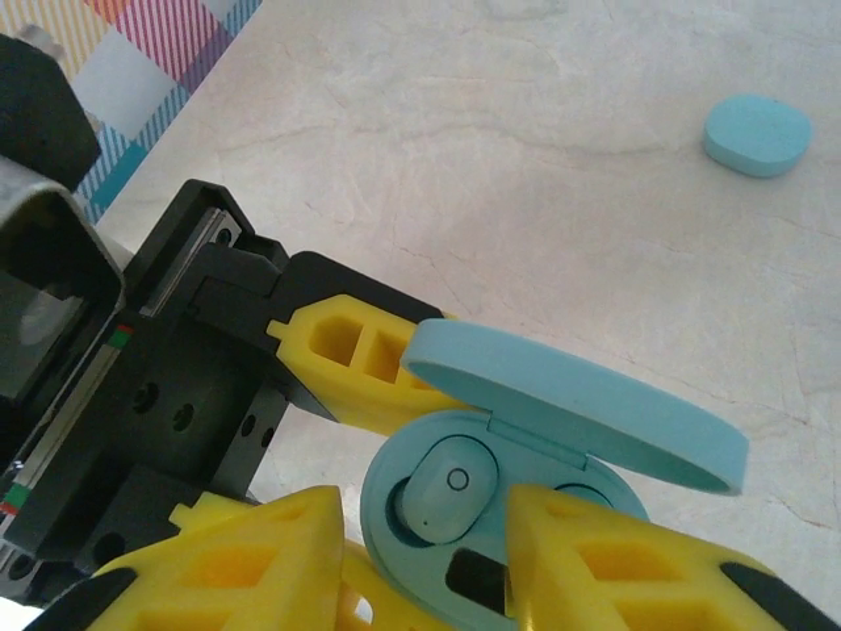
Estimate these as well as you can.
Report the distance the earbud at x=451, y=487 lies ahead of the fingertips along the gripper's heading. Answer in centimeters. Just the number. 0.6
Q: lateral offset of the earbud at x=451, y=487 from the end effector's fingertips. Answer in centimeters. 0.5 right
